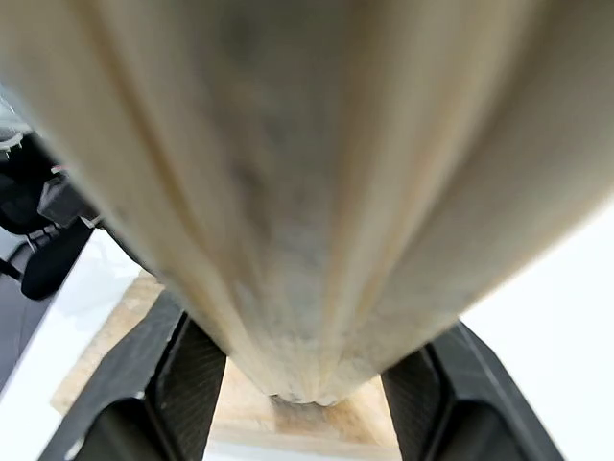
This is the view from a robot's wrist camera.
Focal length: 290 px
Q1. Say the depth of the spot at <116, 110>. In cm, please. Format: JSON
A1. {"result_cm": 4.0}

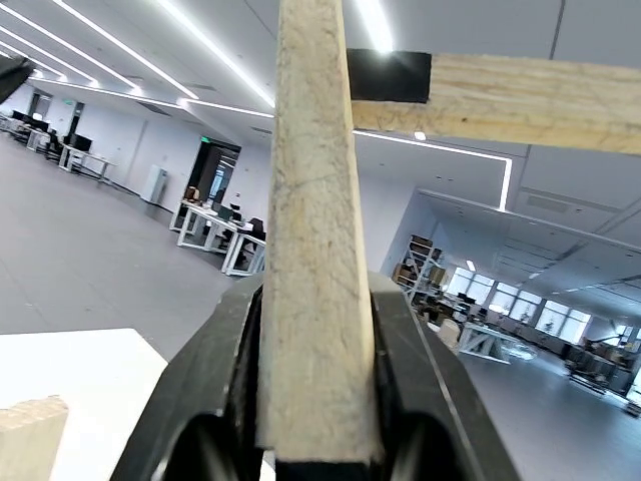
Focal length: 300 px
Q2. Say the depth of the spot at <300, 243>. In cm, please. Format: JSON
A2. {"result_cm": 6.7}

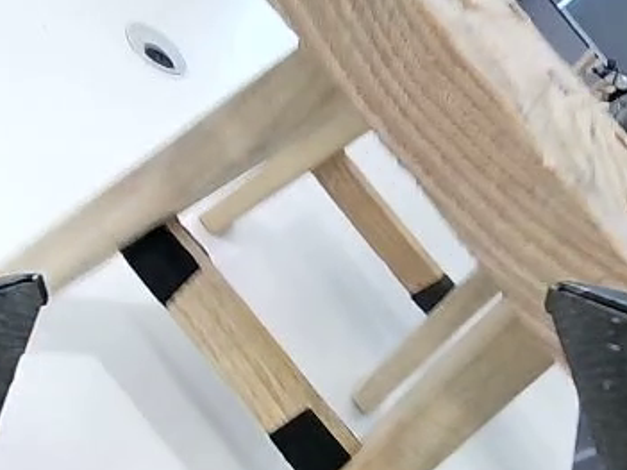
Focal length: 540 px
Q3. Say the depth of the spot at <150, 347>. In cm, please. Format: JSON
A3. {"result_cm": 30.2}

